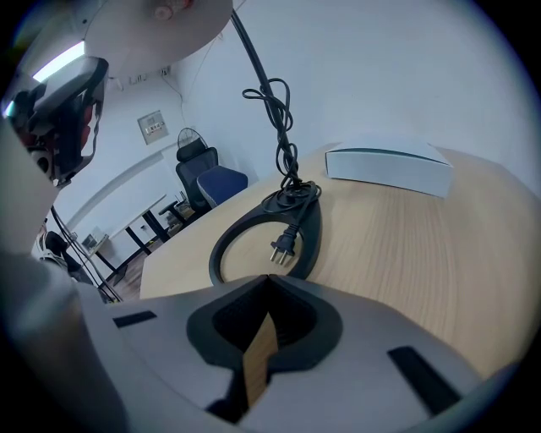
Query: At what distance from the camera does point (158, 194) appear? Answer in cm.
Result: Approximately 189.4 centimetres
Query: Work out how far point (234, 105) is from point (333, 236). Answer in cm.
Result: Approximately 146.9 centimetres
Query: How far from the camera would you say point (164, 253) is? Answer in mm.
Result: Approximately 233 millimetres
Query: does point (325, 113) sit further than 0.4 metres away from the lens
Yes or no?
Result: Yes
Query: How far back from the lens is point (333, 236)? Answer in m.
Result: Approximately 0.150 metres
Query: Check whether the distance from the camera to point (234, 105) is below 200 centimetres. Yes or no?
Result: Yes
